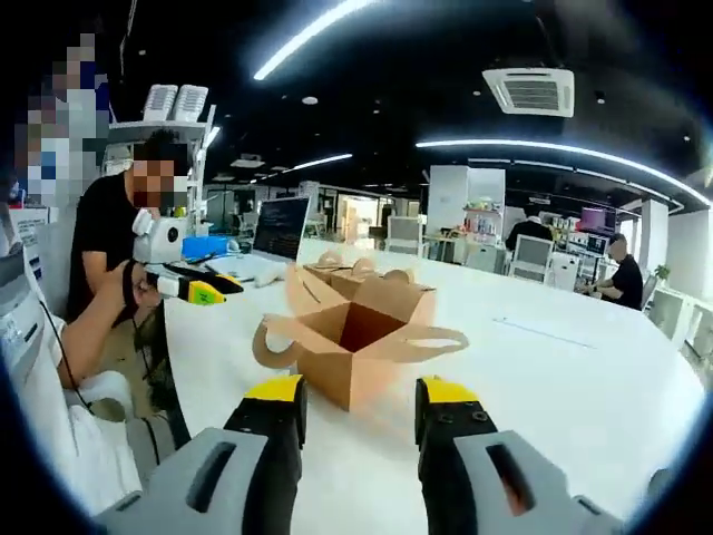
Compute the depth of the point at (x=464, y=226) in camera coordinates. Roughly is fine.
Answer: Approx. 144 in
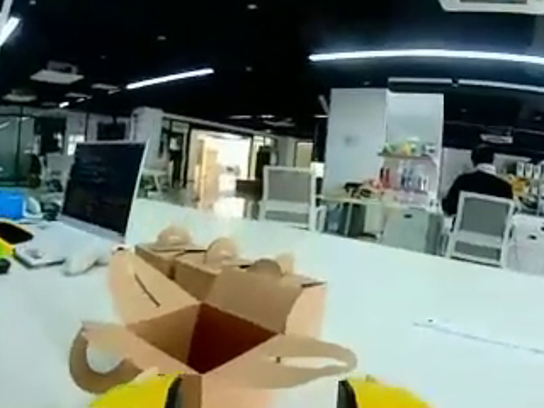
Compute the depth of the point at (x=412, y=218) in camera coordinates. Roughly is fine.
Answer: Approx. 122 in
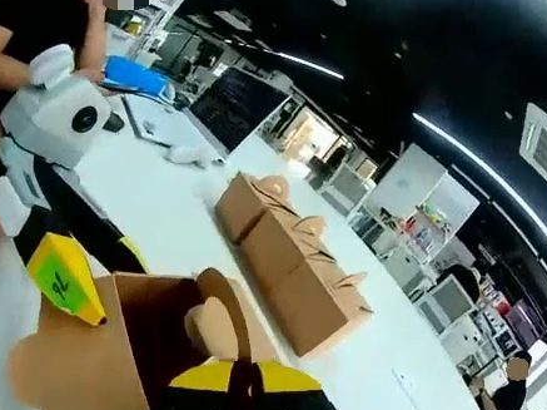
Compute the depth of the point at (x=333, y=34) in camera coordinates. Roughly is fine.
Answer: Approx. 132 in
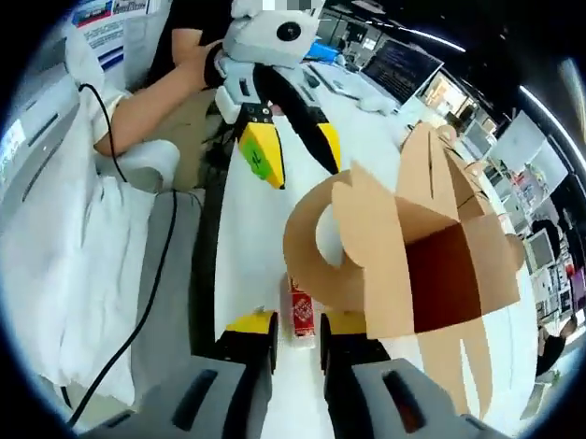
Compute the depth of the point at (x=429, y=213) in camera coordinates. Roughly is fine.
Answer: Approx. 5 in
